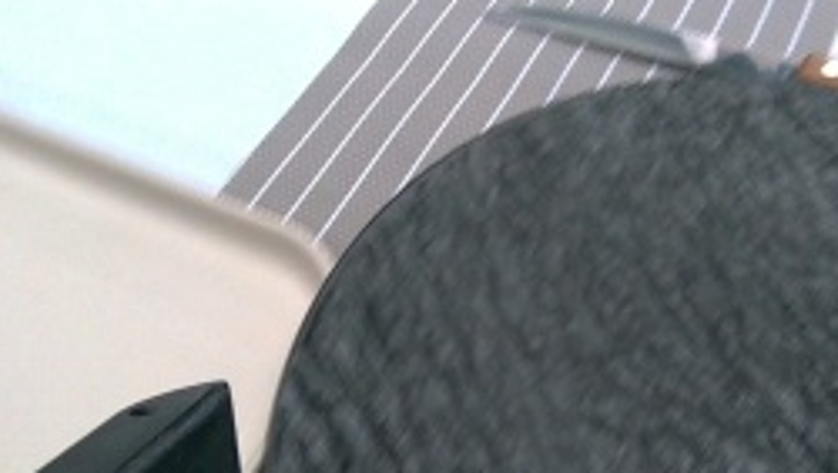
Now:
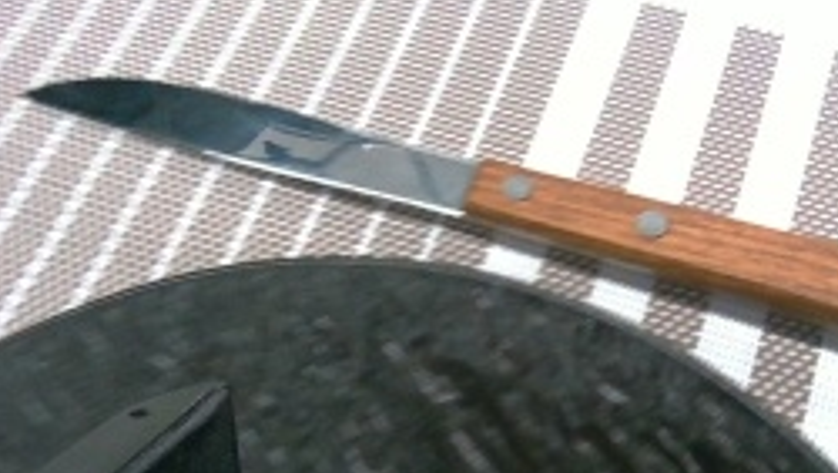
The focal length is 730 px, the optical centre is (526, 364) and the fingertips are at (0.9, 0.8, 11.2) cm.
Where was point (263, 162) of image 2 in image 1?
[648, 53]
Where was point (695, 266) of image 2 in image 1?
out of view
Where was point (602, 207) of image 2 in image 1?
out of view
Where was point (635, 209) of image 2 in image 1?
out of view
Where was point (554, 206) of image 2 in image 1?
out of view
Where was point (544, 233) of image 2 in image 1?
out of view
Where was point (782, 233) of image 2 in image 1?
out of view
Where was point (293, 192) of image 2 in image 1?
[672, 71]
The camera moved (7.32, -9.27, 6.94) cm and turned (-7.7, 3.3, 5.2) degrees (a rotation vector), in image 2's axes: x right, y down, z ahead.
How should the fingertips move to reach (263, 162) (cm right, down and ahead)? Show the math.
In image 1: (648, 53)
Lens distortion: small
Corrected for the turn = (648, 53) rotated by (7.7, -3.3, -5.2) degrees = (577, -77)
Parallax in x = 577 - 263 = 314 px
Pixels from centre = 577 - 526 = 51 px
Depth = (focal length · move right - pixels from centre · move ahead) / parallax = (730 · 7.32 - 51 · 6.94) / 314 = (5343.6 - 353.94) / 314 = 4989.66 / 314 = 15.9 cm
Right of the camera = (x - centre x) · depth / focal length = (263 - 526) · 15.9 / 730 = -5.7 cm
Down from the camera = (y - centre y) · depth / focal length = (162 - 364) · 15.9 / 730 = -4.4 cm
From the fingertips = (right, down, depth) - fingertips = (-5.7, -4.4, 15.9) - (0.9, 0.8, 11.2) = (-6.6, -5.2, 4.7) cm
Would closing now pinch that exact spot? no
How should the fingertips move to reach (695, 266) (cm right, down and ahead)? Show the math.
In image 1: out of view, so can't triangulate
Estimated depth ≈ 13.4 cm
Right of the camera = (x - centre x) · depth / focal length = (695 - 526) · 13.4 / 730 = 3.1 cm
Down from the camera = (y - centre y) · depth / focal length = (266 - 364) · 13.4 / 730 = -1.8 cm
From the fingertips = (right, down, depth) - fingertips = (3.1, -1.8, 13.4) - (0.9, 0.8, 11.2) = (2.2, -2.6, 2.2) cm
Would closing now pinch that exact spot? no
